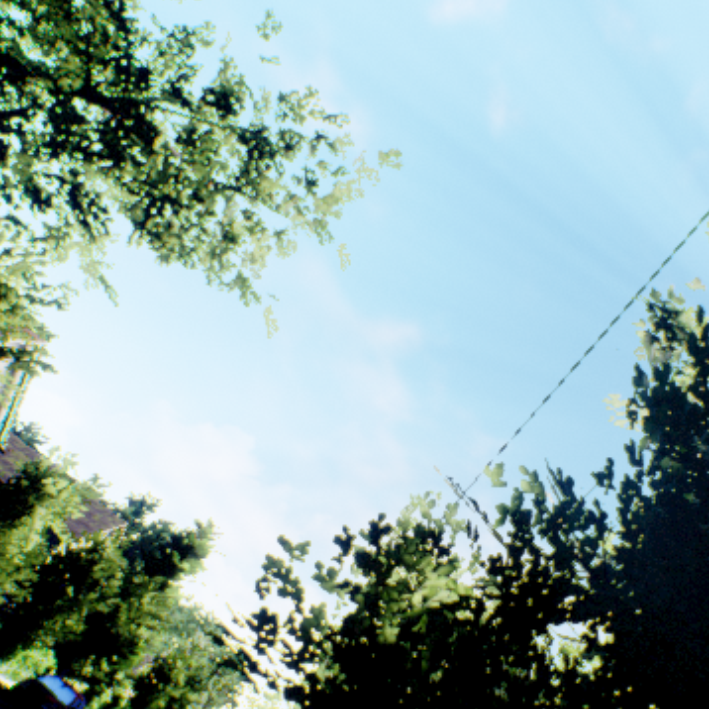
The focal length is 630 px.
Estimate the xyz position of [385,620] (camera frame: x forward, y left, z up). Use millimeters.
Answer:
(2916, -157, -1296)

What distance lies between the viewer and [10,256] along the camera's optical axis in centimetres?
1274

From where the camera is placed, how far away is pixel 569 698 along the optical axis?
6.38 feet

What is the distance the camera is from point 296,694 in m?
2.68

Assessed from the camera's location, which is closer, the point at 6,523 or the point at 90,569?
the point at 6,523

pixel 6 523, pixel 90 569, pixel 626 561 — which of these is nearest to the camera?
pixel 626 561

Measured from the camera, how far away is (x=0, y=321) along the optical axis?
12.6m

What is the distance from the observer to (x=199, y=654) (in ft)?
237

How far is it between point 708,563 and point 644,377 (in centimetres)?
114

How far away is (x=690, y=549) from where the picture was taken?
8.79ft

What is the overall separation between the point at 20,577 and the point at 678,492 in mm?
19519

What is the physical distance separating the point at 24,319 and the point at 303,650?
12.0 m

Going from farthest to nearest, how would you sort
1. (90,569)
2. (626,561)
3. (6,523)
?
(90,569), (6,523), (626,561)

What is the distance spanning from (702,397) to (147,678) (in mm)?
50926

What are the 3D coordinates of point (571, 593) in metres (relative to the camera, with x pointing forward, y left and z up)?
(2.92, -1.09, -1.20)

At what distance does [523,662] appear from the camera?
9.08ft

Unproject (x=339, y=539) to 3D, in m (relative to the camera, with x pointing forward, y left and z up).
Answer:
(2.95, 0.06, -0.89)

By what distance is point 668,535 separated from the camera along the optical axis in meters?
2.93

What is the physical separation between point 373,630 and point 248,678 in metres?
0.80

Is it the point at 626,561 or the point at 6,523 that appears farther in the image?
the point at 6,523

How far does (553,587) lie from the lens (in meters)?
3.00

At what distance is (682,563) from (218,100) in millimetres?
18403
